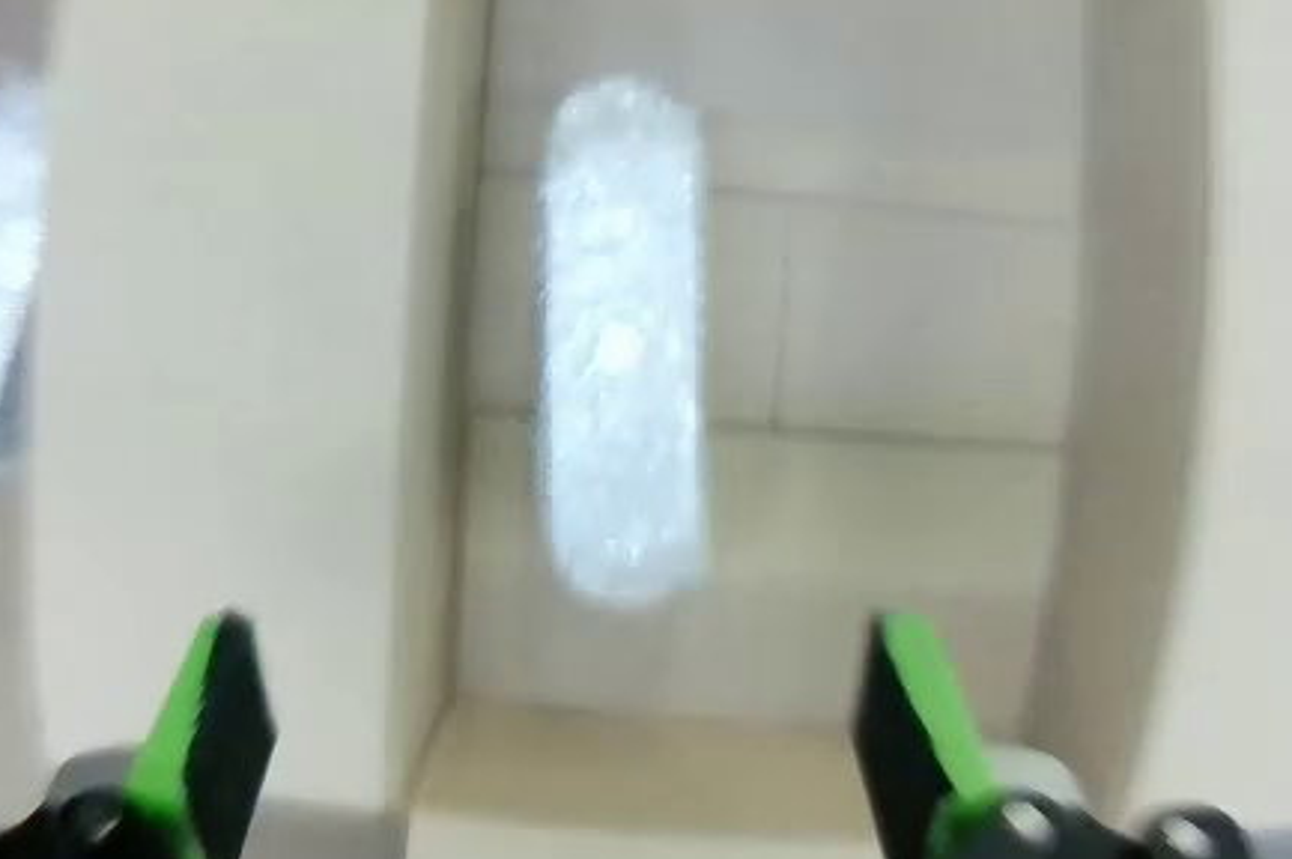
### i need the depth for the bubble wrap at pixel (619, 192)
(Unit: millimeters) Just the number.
335

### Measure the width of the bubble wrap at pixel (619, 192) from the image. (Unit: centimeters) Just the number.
4.9

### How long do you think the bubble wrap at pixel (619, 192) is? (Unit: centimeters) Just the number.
17.0

